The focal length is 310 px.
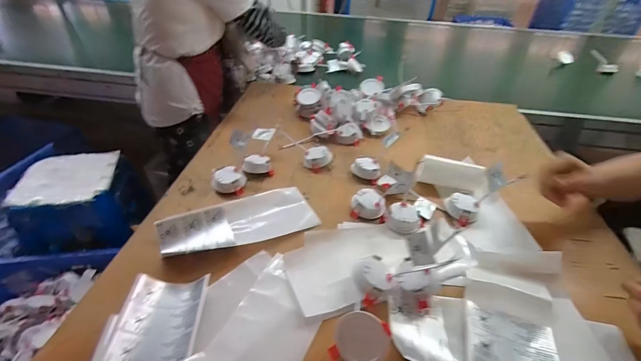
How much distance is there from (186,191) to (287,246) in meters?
0.280

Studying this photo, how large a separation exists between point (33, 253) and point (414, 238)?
1267 mm

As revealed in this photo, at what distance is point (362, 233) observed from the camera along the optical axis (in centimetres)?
60.0

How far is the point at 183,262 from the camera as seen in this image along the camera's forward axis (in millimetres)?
542

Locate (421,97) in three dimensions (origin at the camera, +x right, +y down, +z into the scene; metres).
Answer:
(0.340, -0.279, 1.024)

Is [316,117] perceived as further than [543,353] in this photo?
Yes

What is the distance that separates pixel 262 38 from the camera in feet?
3.325

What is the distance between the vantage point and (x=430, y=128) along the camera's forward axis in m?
0.926

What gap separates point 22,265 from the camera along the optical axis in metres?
1.032

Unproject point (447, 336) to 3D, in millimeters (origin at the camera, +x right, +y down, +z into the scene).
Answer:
(191, 235, 461)

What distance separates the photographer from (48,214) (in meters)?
0.980

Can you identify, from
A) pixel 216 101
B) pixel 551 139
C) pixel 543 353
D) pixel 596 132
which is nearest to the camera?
pixel 543 353

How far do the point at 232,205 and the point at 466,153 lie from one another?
63.6 cm

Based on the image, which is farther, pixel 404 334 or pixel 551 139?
pixel 551 139

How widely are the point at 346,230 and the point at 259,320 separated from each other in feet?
0.760

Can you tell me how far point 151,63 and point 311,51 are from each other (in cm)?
76.3

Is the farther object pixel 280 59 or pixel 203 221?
pixel 280 59

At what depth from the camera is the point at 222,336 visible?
438 mm

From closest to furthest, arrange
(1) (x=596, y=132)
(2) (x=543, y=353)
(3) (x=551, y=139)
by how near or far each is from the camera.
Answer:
(2) (x=543, y=353)
(1) (x=596, y=132)
(3) (x=551, y=139)

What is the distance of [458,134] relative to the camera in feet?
2.988

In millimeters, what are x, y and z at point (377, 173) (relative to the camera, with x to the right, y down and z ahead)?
(136, -17, 733)

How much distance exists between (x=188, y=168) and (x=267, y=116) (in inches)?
12.40

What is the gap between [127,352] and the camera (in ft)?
1.367
